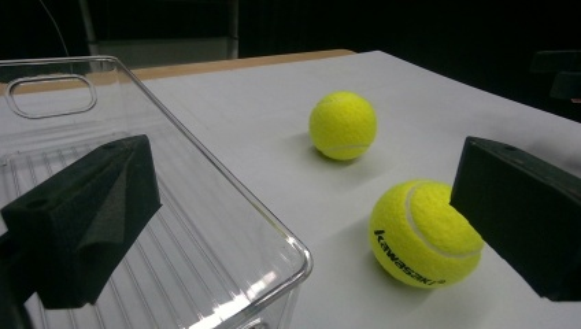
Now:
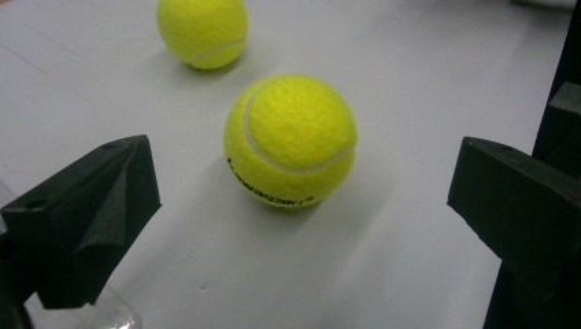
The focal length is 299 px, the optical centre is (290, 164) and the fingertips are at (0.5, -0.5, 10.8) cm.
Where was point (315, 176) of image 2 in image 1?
[456, 263]
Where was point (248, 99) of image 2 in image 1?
[409, 190]
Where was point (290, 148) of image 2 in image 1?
[445, 234]
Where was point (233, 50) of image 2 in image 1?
[360, 150]
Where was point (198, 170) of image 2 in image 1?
[326, 235]
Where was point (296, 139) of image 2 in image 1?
[450, 229]
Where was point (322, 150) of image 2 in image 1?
[467, 243]
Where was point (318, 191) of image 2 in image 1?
[452, 276]
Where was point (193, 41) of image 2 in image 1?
[338, 137]
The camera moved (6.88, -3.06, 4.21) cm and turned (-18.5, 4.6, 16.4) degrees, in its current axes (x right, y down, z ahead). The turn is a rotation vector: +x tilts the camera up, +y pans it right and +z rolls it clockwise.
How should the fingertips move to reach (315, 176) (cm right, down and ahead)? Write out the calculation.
Match in image 1: (456, 263)
Lens distortion: small
Corrected for the turn = (456, 263) rotated by (18.5, -4.6, -16.4) degrees = (428, 119)
Parallax in x = 428 - 315 = 113 px
Pixels from centre = 428 - 290 = 138 px
Depth = (focal length × move right - pixels from centre × move ahead) / parallax = (299 × 6.88 - 138 × 4.21) / 113 = (2057.12 - 580.98) / 113 = 1476.14 / 113 = 13.1 cm
Right of the camera = (x - centre x) × depth / focal length = (315 - 290) × 13.1 / 299 = 1.1 cm
Down from the camera = (y - centre y) × depth / focal length = (176 - 164) × 13.1 / 299 = 0.5 cm
From the fingertips = (right, down, depth) - fingertips = (1.1, 0.5, 13.1) - (0.5, -0.5, 10.8) = (0.6, 1.0, 2.3) cm
Between the fingers? no
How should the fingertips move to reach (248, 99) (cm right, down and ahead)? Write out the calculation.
Match in image 1: (409, 190)
Lens distortion: small
Corrected for the turn = (409, 190) rotated by (18.5, -4.6, -16.4) degrees = (375, 62)
Parallax in x = 375 - 248 = 127 px
Pixels from centre = 375 - 290 = 85 px
Depth = (focal length × move right - pixels from centre × move ahead) / parallax = (299 × 6.88 - 85 × 4.21) / 127 = (2057.12 - 357.85) / 127 = 1699.27 / 127 = 13.4 cm
Right of the camera = (x - centre x) × depth / focal length = (248 - 290) × 13.4 / 299 = -1.9 cm
Down from the camera = (y - centre y) × depth / focal length = (99 - 164) × 13.4 / 299 = -2.9 cm
From the fingertips = (right, down, depth) - fingertips = (-1.9, -2.9, 13.4) - (0.5, -0.5, 10.8) = (-2.4, -2.4, 2.6) cm
Between the fingers? no
